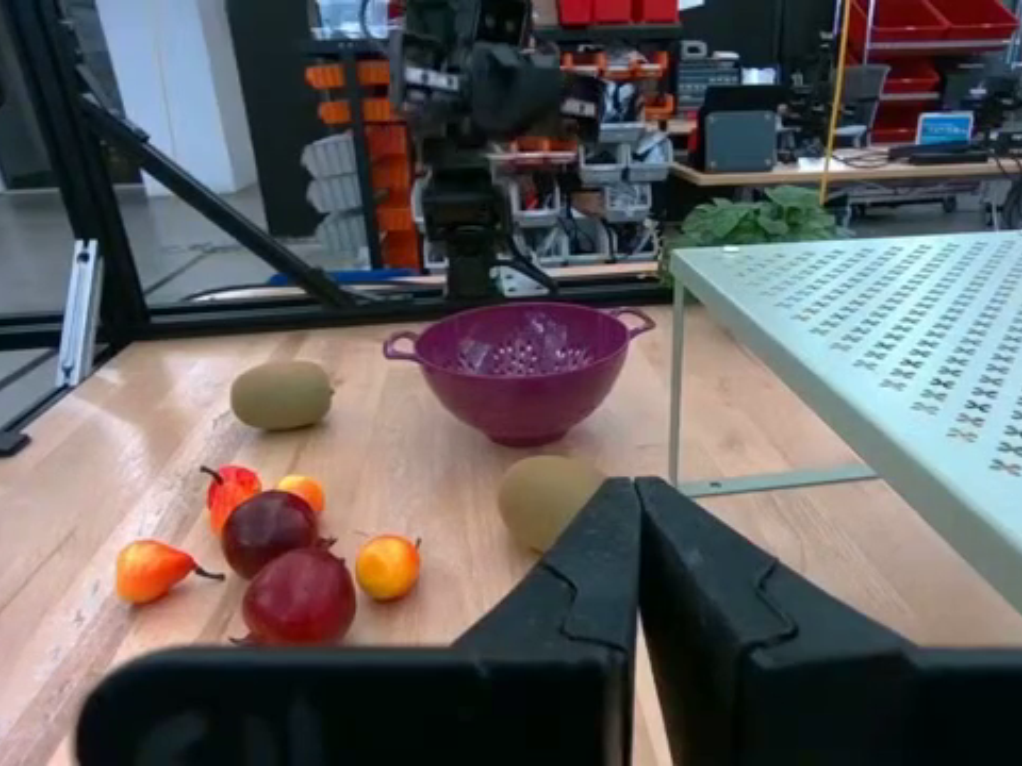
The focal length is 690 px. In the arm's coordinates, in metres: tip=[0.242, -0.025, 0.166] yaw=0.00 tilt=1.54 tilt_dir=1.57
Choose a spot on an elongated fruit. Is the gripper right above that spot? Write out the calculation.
Elongated fruit: pixel (156, 564)
Going straight down, the gripper lands: below the image
Offset right in the image ≈ -0.220 m
Offset up in the image ≈ 0.190 m
Image right, in the arm's axes = (cos(yaw), sin(yaw)) = (cos(0.00), sin(0.00)) = (1.000, 0.000)
Image up, in the arm's axes = (-sin(yaw), cos(yaw)) = (0.000, 1.000)
Move = offset right · image right + offset up · image up = -0.220 · (1.000, 0.000) + 0.190 · (0.000, 1.000) = (-0.220, 0.190) m
Target = tip + move = (0.242, -0.025) + (-0.220, 0.190) = (0.022, 0.165) m
Length of the move = √((-0.220)² + 0.190²) = 0.291 m
Lined up (within 0.02 m)? 0.291 ≥ 0.02, so no
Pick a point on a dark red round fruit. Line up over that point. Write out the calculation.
Dark red round fruit: pixel (269, 528)
Going straight down, the gripper lands: below the image
Offset right in the image ≈ -0.161 m
Offset up in the image ≈ 0.195 m
Image right, in the arm's axes = (cos(yaw), sin(yaw)) = (cos(0.00), sin(0.00)) = (1.000, 0.000)
Image up, in the arm's axes = (-sin(yaw), cos(yaw)) = (0.000, 1.000)
Move = offset right · image right + offset up · image up = -0.161 · (1.000, 0.000) + 0.195 · (0.000, 1.000) = (-0.161, 0.195) m
Target = tip + move = (0.242, -0.025) + (-0.161, 0.195) = (0.081, 0.170) m
Length of the move = √((-0.161)² + 0.195²) = 0.253 m
Lined up before moving (within 0.02 m)? 0.253 ≥ 0.02, so no
